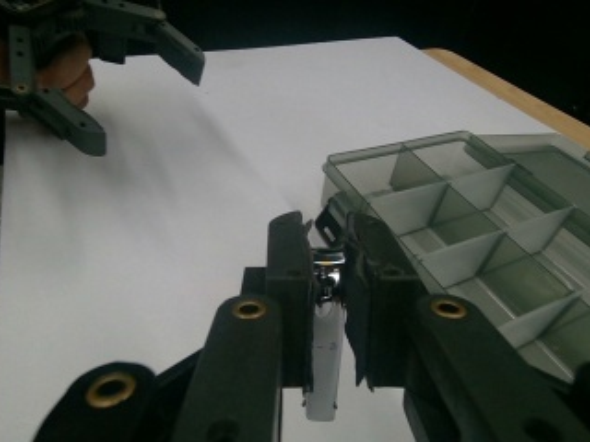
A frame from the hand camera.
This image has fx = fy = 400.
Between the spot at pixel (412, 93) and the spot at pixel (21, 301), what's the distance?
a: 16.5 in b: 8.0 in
a: 16.5 in

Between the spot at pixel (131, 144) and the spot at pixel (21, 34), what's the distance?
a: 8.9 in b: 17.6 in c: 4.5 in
c: 4.5 in

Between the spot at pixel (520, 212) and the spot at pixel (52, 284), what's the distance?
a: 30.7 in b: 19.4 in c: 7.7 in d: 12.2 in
d: 12.2 in

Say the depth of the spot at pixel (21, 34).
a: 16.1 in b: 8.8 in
b: 8.8 in

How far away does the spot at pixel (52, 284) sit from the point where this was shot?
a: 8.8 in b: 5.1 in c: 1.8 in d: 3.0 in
a: 8.8 in

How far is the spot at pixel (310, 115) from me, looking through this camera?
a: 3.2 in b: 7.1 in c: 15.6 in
c: 15.6 in

